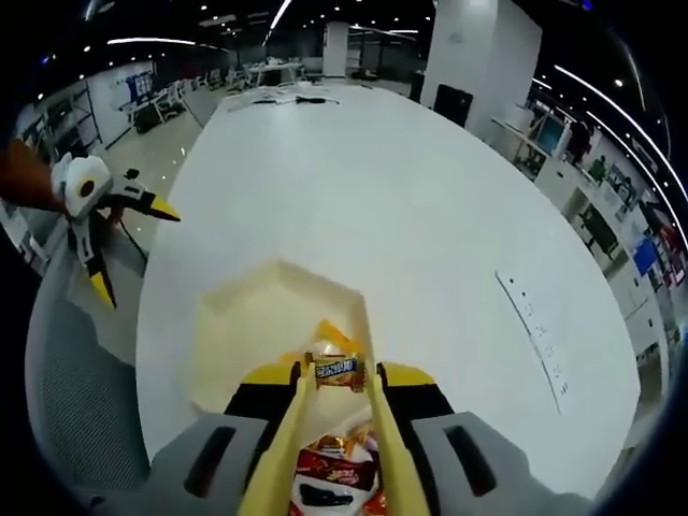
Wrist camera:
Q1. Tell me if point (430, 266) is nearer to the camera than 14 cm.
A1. no

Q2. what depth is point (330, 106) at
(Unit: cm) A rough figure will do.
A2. about 83 cm

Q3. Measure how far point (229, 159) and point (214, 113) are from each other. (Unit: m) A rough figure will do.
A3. about 0.68 m

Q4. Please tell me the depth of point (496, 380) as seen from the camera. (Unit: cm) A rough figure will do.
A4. about 22 cm

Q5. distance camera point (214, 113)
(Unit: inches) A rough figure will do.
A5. about 33 in

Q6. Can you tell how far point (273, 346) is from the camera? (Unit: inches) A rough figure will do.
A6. about 9 in

